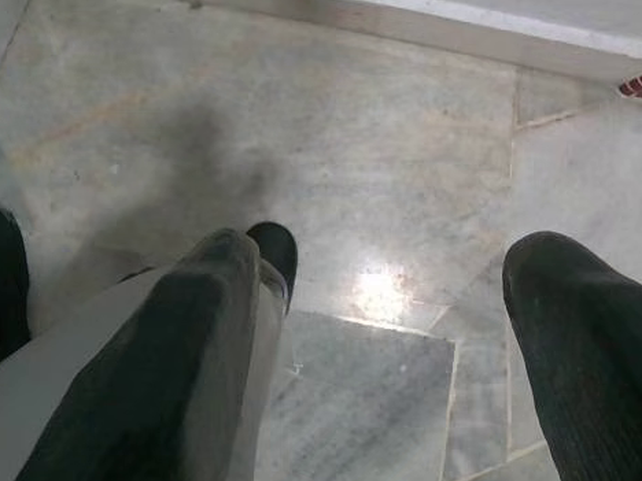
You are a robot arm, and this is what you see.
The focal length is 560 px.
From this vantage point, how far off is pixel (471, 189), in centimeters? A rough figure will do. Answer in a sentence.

Relative to the camera, pixel (471, 189) sits at a depth of 64 centimeters.

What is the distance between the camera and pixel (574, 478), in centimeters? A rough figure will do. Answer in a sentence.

The distance between the lens and pixel (574, 478) is 8 centimeters.

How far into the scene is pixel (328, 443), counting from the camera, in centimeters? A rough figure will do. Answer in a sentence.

In this image, the depth of pixel (328, 443) is roughly 64 centimeters.

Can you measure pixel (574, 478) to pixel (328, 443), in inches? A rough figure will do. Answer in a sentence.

Pixel (574, 478) and pixel (328, 443) sit about 23 inches from each other.

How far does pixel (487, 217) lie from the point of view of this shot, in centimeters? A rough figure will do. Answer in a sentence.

From the viewpoint of this photo, pixel (487, 217) is 64 centimeters away.

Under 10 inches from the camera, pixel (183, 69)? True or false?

false

